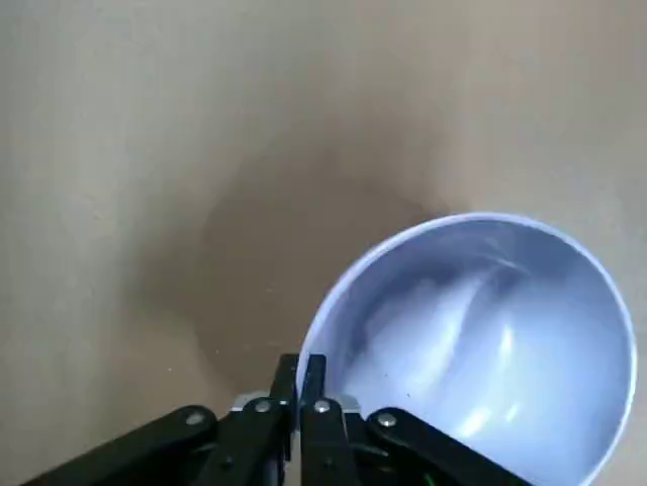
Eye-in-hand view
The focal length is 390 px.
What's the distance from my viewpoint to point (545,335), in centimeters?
Around 17.3 cm

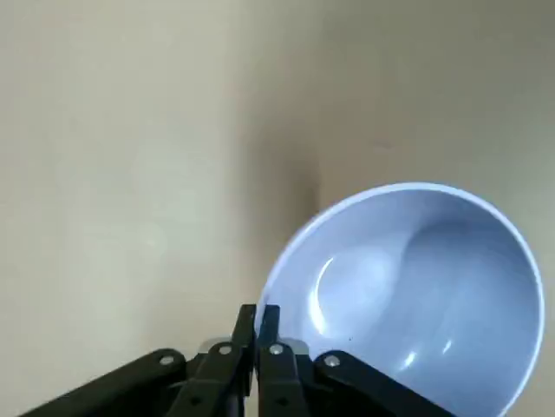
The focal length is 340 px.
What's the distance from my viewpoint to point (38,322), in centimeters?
Around 28.9 cm

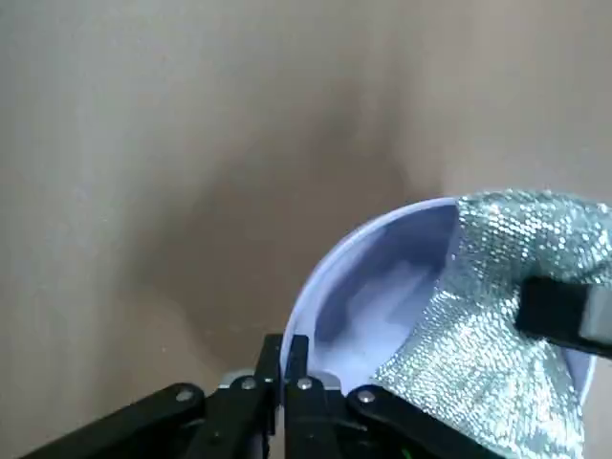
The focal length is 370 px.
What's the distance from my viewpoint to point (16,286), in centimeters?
Around 17.7 cm

